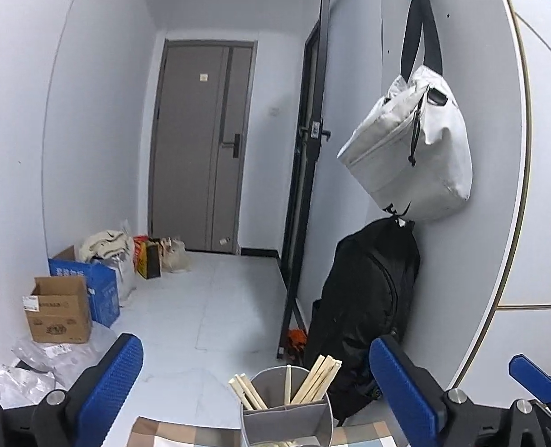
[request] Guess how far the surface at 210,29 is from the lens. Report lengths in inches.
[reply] About 79.9 in from the camera.
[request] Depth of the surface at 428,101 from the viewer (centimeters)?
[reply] It's roughly 35.8 cm from the lens.
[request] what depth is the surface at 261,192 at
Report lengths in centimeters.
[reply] Depth: 240.9 cm.
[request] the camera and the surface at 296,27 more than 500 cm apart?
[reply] No.
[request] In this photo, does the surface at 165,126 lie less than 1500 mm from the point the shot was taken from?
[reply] No.
